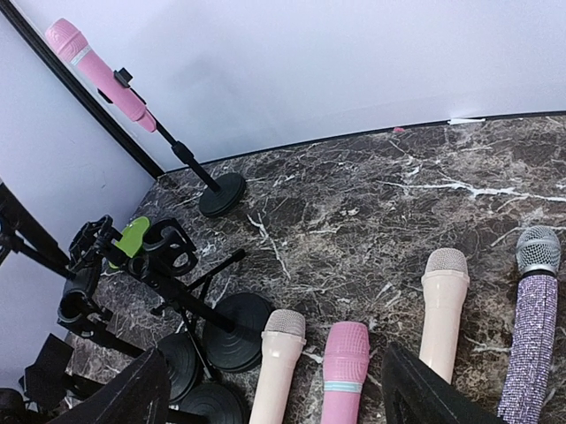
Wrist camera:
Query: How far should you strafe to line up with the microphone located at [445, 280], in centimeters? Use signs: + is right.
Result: +15.5
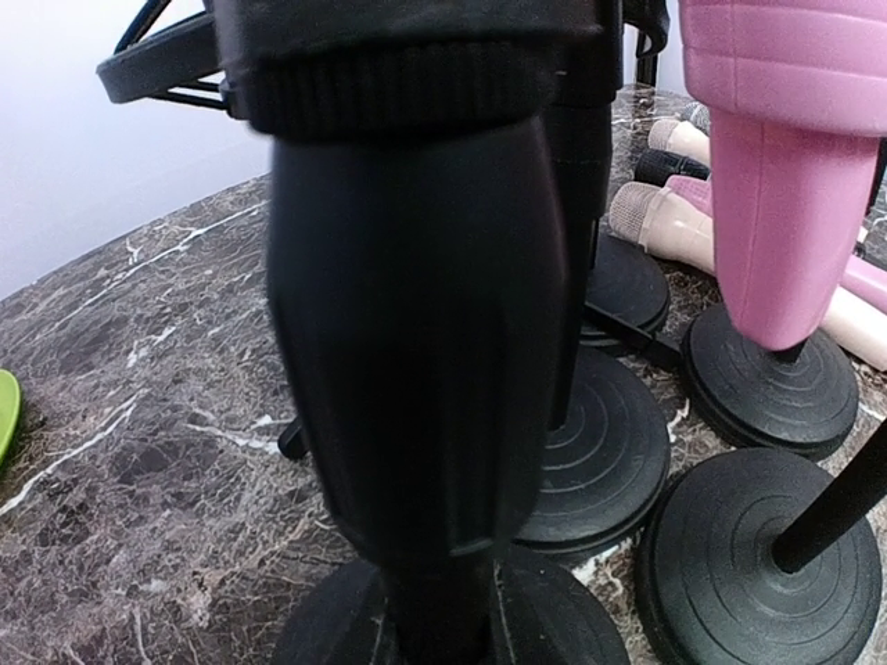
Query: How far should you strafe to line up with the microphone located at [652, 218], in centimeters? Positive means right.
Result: +13.8
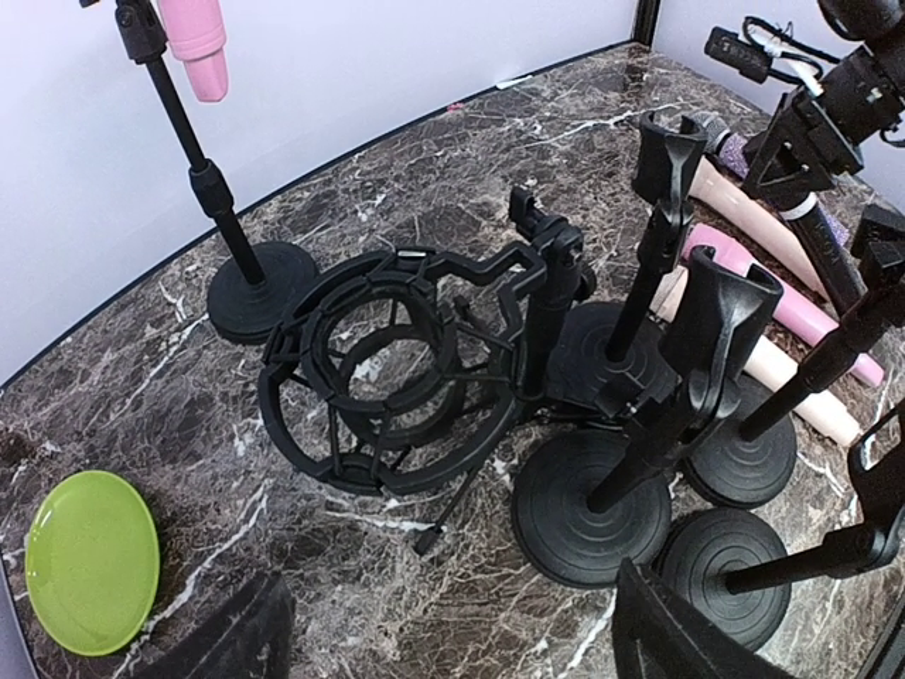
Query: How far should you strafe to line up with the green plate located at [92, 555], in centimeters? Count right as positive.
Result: -28.1
